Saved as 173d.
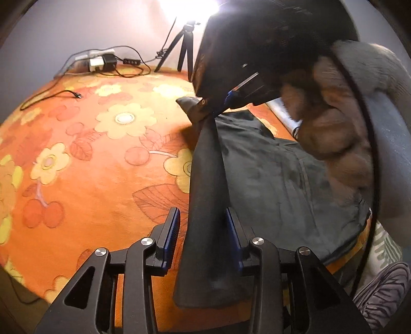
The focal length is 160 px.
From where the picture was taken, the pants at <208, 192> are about 5 inches away.
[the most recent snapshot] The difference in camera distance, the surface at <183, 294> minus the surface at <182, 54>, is -12 inches.
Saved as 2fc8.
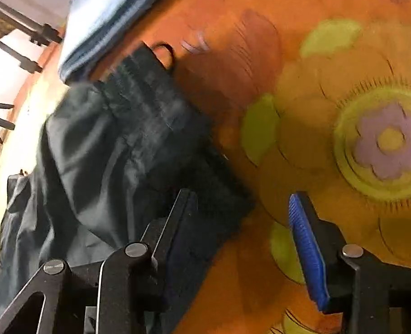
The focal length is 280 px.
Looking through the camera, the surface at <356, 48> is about 6 inches away.
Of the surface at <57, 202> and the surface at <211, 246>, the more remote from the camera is the surface at <57, 202>.
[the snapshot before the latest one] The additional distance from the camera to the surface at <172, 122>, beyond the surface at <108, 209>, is 5 inches.
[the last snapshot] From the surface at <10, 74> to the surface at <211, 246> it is 27 inches.
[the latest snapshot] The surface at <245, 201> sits 6 inches from the camera.
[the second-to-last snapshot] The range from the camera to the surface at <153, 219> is 5 inches.
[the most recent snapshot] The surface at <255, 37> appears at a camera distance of 8 inches.
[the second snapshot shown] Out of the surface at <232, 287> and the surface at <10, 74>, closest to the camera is the surface at <232, 287>.
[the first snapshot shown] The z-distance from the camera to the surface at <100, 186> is 5 inches.
